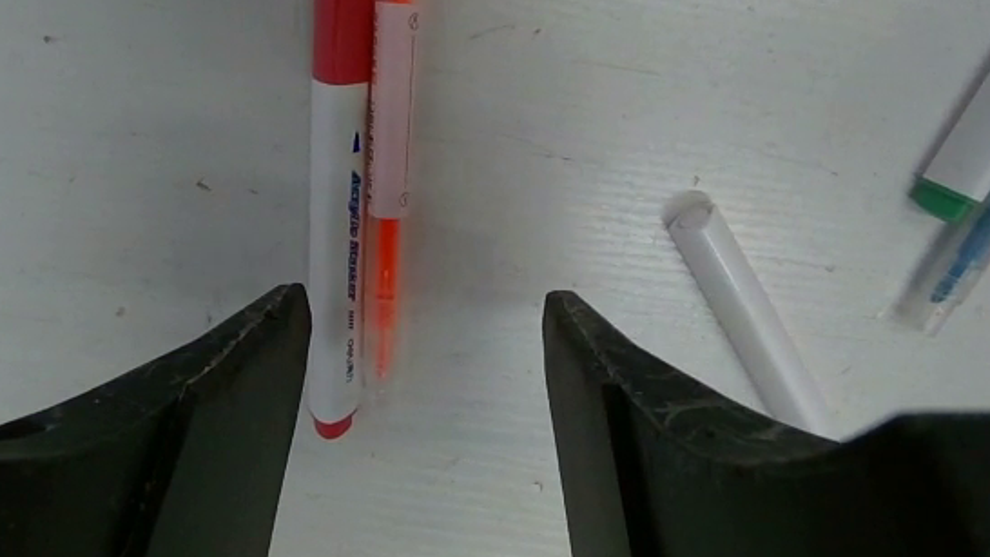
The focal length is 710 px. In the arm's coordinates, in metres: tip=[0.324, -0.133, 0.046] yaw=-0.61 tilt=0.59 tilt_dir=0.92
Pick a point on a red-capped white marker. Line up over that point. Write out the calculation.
Red-capped white marker: pixel (339, 184)
Spot straight below the gripper: (425, 256)
Gap right in the picture ≈ -0.019 m
Gap up in the picture ≈ 0.020 m
Picture right, in the arm's axes = (cos(yaw), sin(yaw)) = (cos(-0.61), sin(-0.61)) = (0.820, -0.573)
Picture up, in the arm's axes = (-sin(yaw), cos(yaw)) = (0.573, 0.820)
Move = gap right * picture right + gap up * picture up = -0.019 * (0.820, -0.573) + 0.020 * (0.573, 0.820) = (-0.004, 0.027) m
Goal = tip + move = (0.324, -0.133) + (-0.004, 0.027) = (0.320, -0.106) m
Length of the move = sqrt((-0.004)^2 + 0.027^2) = 0.027 m
Lined up before the move (within 0.02 m)? 0.027 >= 0.02, so no
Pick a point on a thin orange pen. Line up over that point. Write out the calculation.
Thin orange pen: pixel (399, 55)
Spot straight below the gripper: (425, 256)
Gap right in the picture ≈ -0.004 m
Gap up in the picture ≈ 0.050 m
Picture right, in the arm's axes = (cos(yaw), sin(yaw)) = (cos(-0.61), sin(-0.61)) = (0.820, -0.573)
Picture up, in the arm's axes = (-sin(yaw), cos(yaw)) = (0.573, 0.820)
Move = gap right * picture right + gap up * picture up = -0.004 * (0.820, -0.573) + 0.050 * (0.573, 0.820) = (0.025, 0.043) m
Goal = tip + move = (0.324, -0.133) + (0.025, 0.043) = (0.349, -0.090) m
Length of the move = sqrt(0.025^2 + 0.043^2) = 0.050 m
Lined up before the move (within 0.02 m)? 0.050 >= 0.02, so no
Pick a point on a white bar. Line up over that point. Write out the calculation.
White bar: pixel (744, 309)
Spot straight below the gripper: (425, 256)
Gap right in the picture ≈ 0.082 m
Gap up in the picture ≈ -0.015 m
Picture right, in the arm's axes = (cos(yaw), sin(yaw)) = (cos(-0.61), sin(-0.61)) = (0.820, -0.573)
Picture up, in the arm's axes = (-sin(yaw), cos(yaw)) = (0.573, 0.820)
Move = gap right * picture right + gap up * picture up = 0.082 * (0.820, -0.573) + (-0.015) * (0.573, 0.820) = (0.059, -0.059) m
Goal = tip + move = (0.324, -0.133) + (0.059, -0.059) = (0.383, -0.192) m
Length of the move = sqrt(0.059^2 + (-0.059)^2) = 0.083 m
Lined up before the move (within 0.02 m)? 0.083 >= 0.02, so no
